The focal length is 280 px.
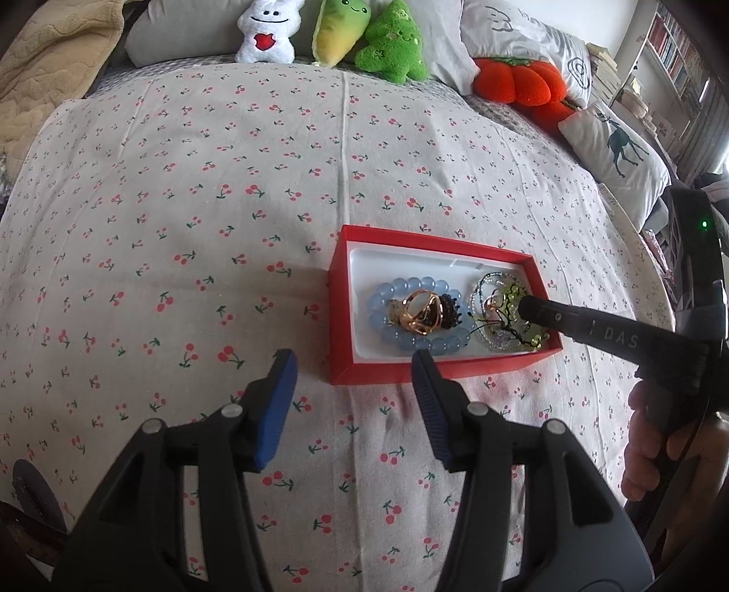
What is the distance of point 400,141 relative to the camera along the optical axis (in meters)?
0.32

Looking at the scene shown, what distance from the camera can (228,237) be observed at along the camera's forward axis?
0.696ft

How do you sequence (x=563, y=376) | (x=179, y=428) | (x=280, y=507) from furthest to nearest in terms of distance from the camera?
(x=563, y=376), (x=280, y=507), (x=179, y=428)

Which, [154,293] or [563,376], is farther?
[563,376]

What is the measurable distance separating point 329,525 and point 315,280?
17.6 centimetres

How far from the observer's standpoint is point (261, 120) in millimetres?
281

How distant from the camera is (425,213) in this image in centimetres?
27.0

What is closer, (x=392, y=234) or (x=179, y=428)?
(x=179, y=428)

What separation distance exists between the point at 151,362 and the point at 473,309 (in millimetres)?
232

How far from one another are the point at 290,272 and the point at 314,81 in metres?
0.29

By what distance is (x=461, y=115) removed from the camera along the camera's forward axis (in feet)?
1.25

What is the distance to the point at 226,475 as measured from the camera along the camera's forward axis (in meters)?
0.05

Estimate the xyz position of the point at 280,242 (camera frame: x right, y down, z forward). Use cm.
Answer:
(-5.8, -3.7, 22.1)

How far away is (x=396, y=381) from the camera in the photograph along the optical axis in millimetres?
184

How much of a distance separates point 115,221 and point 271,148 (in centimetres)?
18.4

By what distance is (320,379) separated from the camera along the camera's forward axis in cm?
17.8

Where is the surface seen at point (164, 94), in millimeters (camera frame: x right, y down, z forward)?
(-261, -267, 253)

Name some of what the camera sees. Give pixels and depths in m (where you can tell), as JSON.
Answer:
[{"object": "cherry-print sheet", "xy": [227, 205], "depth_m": 0.224}, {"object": "deer pillow", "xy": [614, 150]}, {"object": "green plush", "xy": [393, 43]}, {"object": "orange plush", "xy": [517, 84], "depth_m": 0.518}, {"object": "white plush", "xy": [267, 32]}, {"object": "carrot plush", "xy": [339, 32]}]
